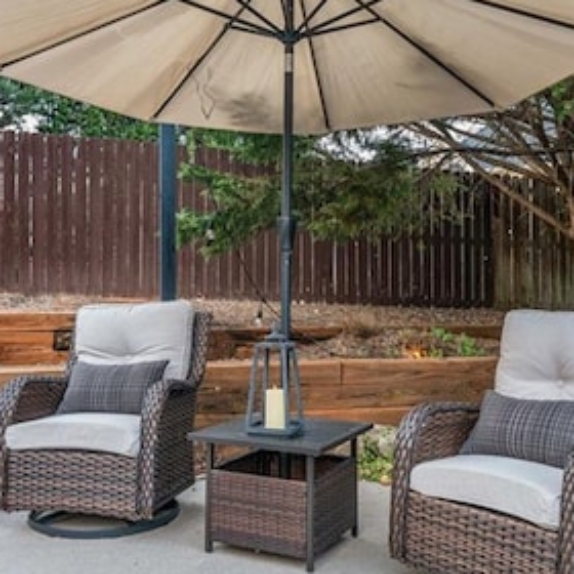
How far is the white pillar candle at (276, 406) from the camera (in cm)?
292.2
